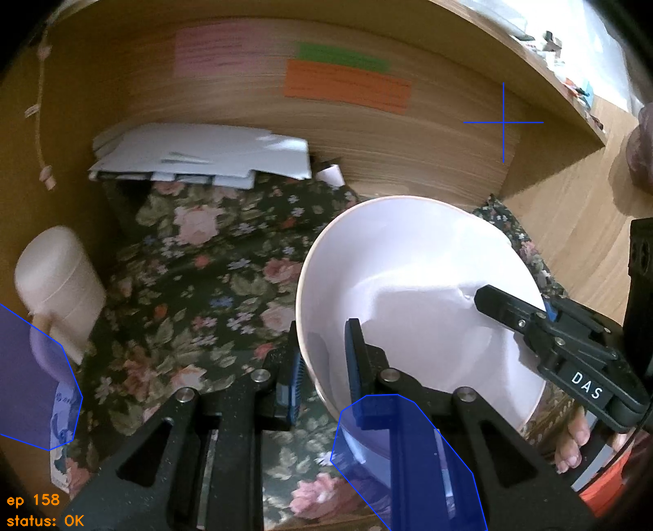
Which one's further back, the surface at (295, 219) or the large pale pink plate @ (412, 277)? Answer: the surface at (295, 219)
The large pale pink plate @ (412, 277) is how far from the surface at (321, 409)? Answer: 131 mm
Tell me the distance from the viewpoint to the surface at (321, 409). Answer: 186 mm
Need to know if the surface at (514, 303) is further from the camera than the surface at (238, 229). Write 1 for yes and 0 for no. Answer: 0
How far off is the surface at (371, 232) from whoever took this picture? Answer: 148 mm
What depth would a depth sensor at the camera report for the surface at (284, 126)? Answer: 341 mm
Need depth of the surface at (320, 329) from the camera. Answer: 112 mm
